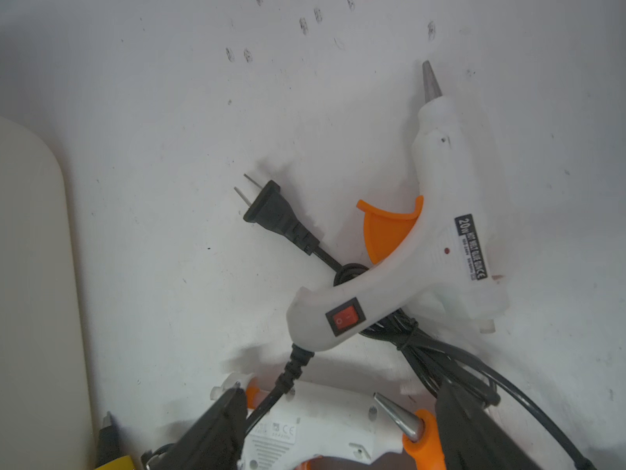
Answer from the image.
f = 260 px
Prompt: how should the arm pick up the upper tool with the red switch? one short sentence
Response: Grip it by the white plastic body, keep off the metal tip, and watch for the cord snagging.

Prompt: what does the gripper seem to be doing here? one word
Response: Grasping

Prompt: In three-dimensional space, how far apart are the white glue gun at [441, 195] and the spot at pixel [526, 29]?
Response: about 0.094 metres

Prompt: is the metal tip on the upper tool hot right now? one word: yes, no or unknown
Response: Unknown

